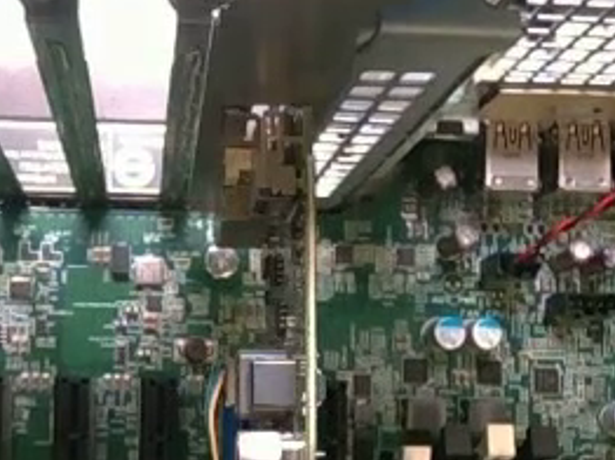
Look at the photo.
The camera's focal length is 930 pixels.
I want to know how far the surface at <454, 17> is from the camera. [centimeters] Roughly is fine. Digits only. 13
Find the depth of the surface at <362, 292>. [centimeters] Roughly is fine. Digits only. 24
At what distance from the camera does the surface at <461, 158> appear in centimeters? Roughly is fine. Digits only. 24
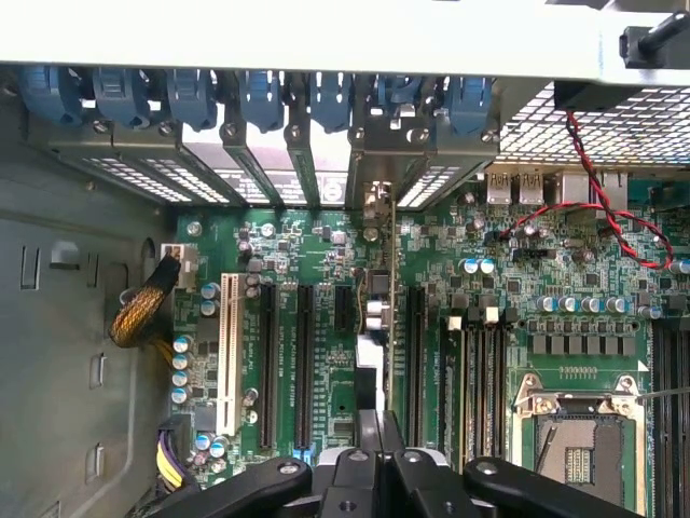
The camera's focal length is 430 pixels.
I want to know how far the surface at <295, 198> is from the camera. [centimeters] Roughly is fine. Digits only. 22
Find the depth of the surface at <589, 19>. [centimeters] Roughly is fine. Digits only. 9
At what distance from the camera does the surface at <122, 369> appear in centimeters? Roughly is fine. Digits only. 20
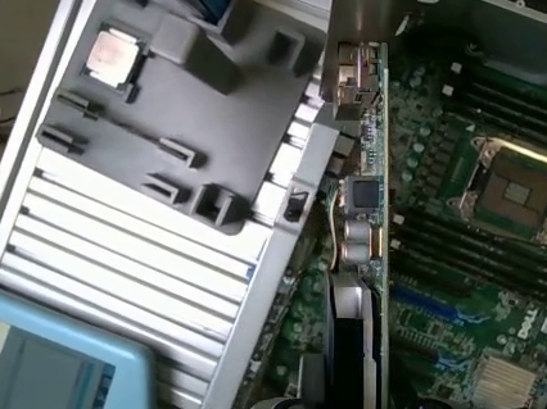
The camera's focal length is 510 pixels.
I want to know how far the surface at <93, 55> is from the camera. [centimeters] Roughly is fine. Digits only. 47
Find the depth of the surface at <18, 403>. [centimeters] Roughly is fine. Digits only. 49
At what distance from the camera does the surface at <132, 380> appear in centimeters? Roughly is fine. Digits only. 46
